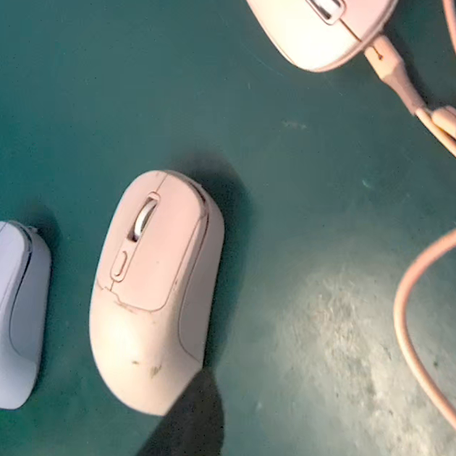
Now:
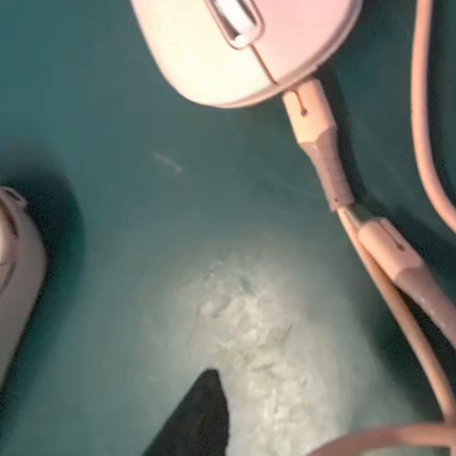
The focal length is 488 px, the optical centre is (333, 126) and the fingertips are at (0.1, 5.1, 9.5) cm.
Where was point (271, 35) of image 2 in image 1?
[351, 10]
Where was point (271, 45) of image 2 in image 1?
[352, 17]
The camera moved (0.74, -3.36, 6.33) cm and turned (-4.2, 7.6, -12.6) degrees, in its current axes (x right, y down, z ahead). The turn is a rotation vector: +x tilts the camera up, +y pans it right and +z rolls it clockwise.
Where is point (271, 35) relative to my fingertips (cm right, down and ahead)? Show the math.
Match in image 1: (351, 10)
Lens distortion: small, but non-square pixels can throw off triangulation
Estimated depth ≈ 11.2 cm
Right of the camera ≈ -1.4 cm
Down from the camera ≈ -1.9 cm
Offset = (right, down, depth) - fingertips = (-1.4, -1.9, 11.2) - (0.1, 5.1, 9.5) = (-1.5, -7.0, 1.7) cm
Would closing now pinch that exact spot? no
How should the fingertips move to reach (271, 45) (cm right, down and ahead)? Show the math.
Match in image 1: (352, 17)
Lens distortion: small, but non-square pixels can throw off triangulation
Estimated depth ≈ 11.2 cm
Right of the camera ≈ -1.4 cm
Down from the camera ≈ -1.7 cm
Offset = (right, down, depth) - fingertips = (-1.4, -1.7, 11.2) - (0.1, 5.1, 9.5) = (-1.5, -6.8, 1.7) cm
Would closing now pinch that exact spot? no
